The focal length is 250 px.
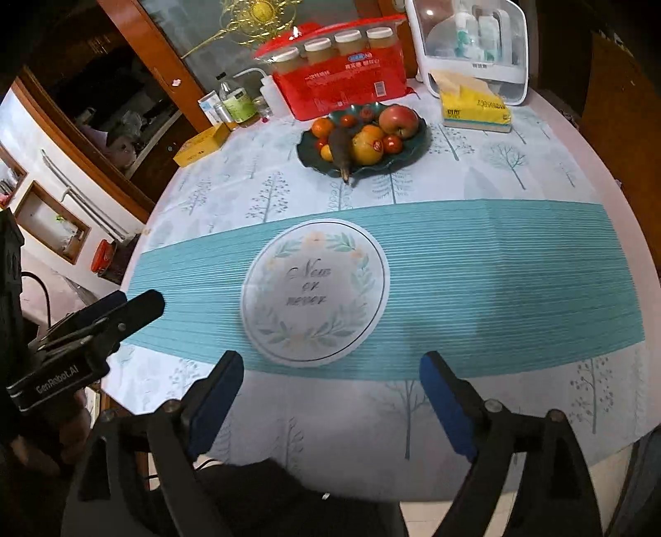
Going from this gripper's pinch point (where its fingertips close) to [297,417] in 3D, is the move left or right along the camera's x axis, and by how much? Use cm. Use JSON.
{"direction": "left", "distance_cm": 3.8}

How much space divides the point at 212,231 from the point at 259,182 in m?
0.132

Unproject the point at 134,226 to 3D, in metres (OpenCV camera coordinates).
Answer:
(-1.232, -0.361, 1.196)

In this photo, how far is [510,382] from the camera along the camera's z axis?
196 millimetres

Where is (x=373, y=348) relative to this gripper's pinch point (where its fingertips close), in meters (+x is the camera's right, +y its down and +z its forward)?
(0.044, 0.032, 0.131)

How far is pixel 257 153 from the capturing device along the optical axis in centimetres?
51.5

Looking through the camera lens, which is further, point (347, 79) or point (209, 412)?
point (347, 79)

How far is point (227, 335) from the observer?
0.325 meters

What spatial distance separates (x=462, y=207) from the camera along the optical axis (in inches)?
11.67

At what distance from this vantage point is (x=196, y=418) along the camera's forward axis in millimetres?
69

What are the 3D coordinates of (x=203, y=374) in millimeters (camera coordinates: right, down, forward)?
(-183, 129, 311)

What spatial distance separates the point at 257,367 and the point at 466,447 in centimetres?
27.0

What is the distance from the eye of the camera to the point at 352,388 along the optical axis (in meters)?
0.249

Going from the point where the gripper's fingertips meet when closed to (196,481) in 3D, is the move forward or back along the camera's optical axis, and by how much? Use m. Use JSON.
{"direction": "back", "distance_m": 0.085}

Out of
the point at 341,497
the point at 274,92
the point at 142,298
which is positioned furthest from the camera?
the point at 274,92

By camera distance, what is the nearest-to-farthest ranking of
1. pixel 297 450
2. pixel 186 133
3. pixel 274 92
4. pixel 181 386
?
pixel 297 450 < pixel 181 386 < pixel 274 92 < pixel 186 133

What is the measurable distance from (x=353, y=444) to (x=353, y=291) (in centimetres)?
17.3

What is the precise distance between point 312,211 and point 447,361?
0.280m

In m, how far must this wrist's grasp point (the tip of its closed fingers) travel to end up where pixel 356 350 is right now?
0.143

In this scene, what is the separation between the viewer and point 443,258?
0.910ft

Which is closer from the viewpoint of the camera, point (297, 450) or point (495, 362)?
point (495, 362)

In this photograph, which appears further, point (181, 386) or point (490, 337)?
point (181, 386)

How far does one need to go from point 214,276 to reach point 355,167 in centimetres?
28.6

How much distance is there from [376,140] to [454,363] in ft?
1.055

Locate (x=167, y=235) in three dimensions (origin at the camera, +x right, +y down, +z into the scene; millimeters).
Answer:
(-387, -115, 498)

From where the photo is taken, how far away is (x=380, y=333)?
0.265 meters

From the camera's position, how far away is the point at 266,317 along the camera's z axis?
1.042ft
